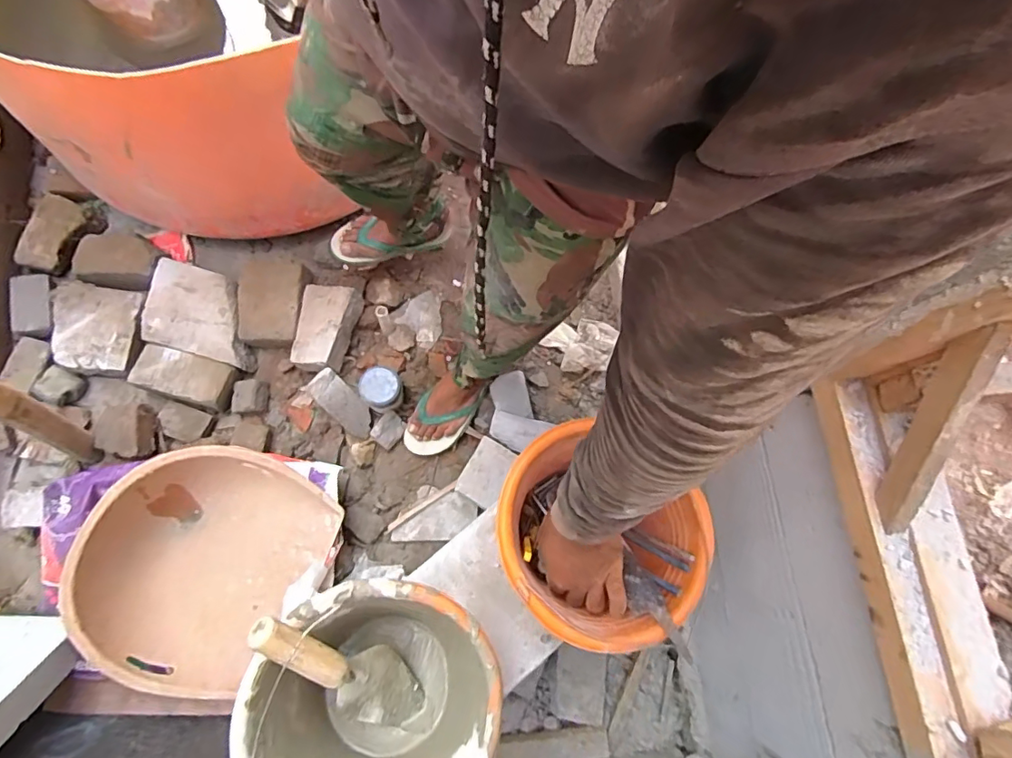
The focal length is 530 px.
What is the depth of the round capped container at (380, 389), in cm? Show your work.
Endpoints: (380, 366), (380, 412)
Actual span ~ 10.7 cm
Span in pixels = 412 - 366 = 46 px
Distance = focal length * actual span / span in pixels = 530 * 10.7 / 46 = 123.3 cm
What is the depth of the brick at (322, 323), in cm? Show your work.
Endpoints: (336, 285), (316, 372)
Actual span ~ 21.2 cm
Span in pixels = sqrt((336 - 316)**2 + (372 - 285)**2) = 89 px
Distance = focal length * actual span / span in pixels = 530 * 21.2 / 89 = 126.2 cm
